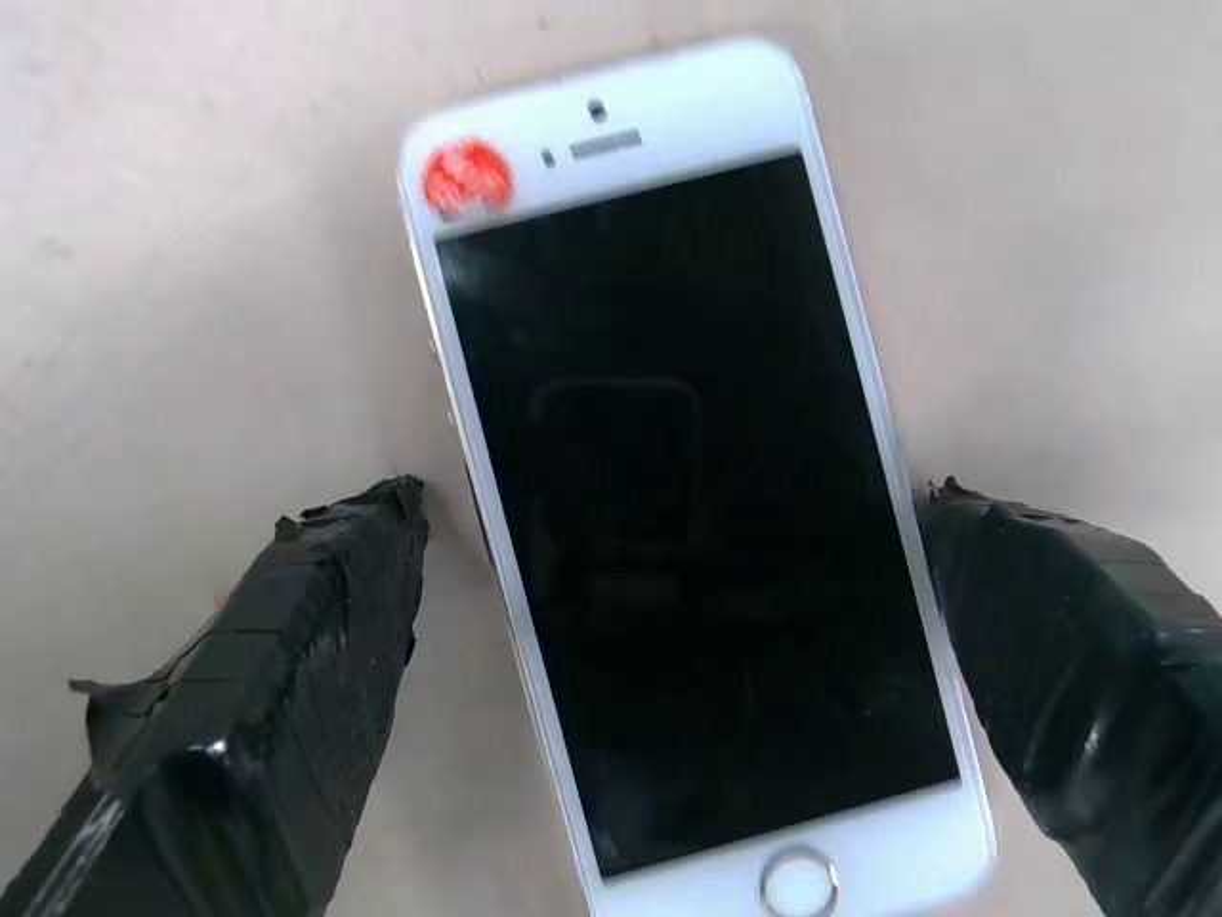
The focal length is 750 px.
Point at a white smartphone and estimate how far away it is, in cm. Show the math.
Pixel: (676, 520)
Edges: (494, 557), (899, 453)
Span in pixels = sqrt((899 - 494)^2 + (557 - 453)^2) = 418 px
Real span ≈ 5.2 cm
Depth = focal length * real span / span in pixels = 750 * 5.2 / 418 = 9.3 cm
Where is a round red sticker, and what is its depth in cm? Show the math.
Pixel: (468, 172)
Edges: (424, 182), (509, 169)
Span in pixels = sqrt((509 - 424)^2 + (182 - 169)^2) = 86 px
Real span ≈ 1.1 cm
Depth = focal length * real span / span in pixels = 750 * 1.1 / 86 = 9.6 cm
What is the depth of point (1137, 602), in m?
0.062
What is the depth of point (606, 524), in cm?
9.3
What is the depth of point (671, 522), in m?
0.093
